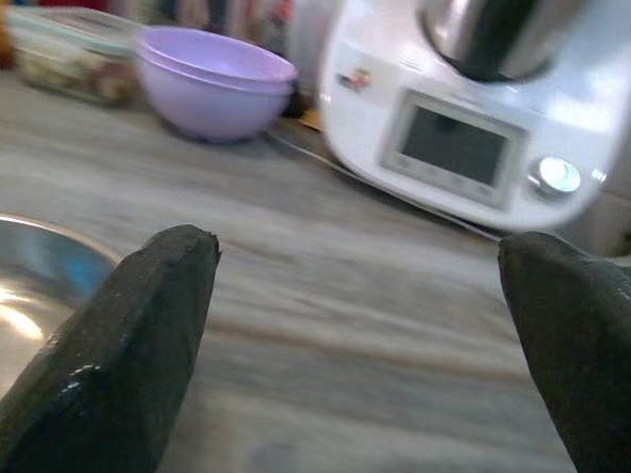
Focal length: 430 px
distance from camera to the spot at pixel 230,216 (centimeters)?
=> Approximately 30.1cm.
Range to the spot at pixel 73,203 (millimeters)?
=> It's roughly 262mm from the lens.
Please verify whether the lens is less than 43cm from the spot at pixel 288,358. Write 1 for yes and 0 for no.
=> 1
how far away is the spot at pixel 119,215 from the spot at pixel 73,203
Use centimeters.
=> Estimated: 2.8cm.
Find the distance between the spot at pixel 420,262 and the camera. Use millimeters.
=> Maybe 324mm.
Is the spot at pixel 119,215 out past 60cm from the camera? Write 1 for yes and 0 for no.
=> 0
